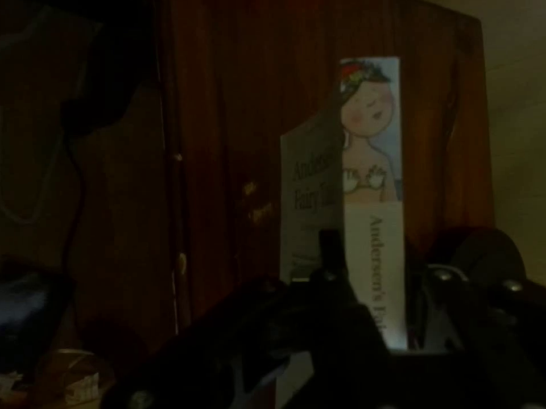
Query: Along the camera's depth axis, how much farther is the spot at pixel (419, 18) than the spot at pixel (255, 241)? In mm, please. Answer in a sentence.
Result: I'd say 110 millimeters.
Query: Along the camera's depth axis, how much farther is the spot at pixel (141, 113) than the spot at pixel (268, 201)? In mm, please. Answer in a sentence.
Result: I'd say 462 millimeters.
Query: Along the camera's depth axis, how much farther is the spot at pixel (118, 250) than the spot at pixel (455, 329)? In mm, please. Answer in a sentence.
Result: I'd say 626 millimeters.
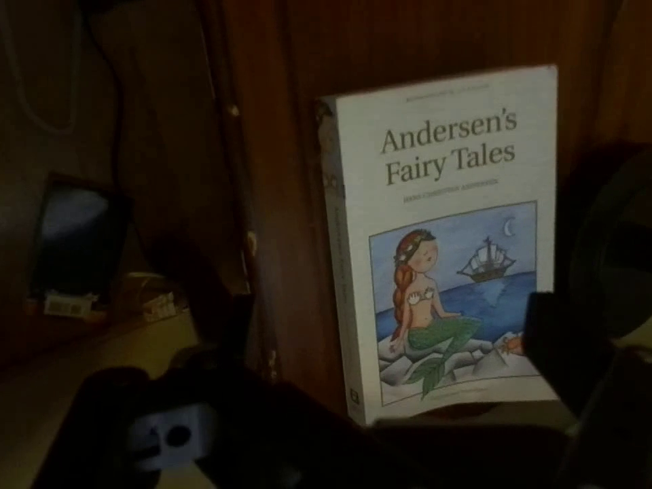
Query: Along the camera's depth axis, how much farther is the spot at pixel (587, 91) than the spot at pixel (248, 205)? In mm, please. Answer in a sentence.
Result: I'd say 110 millimeters.
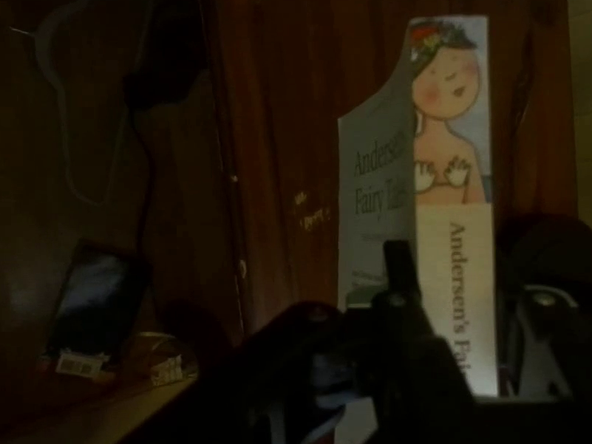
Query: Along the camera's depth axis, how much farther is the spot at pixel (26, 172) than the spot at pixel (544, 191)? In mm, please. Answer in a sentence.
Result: I'd say 280 millimeters.
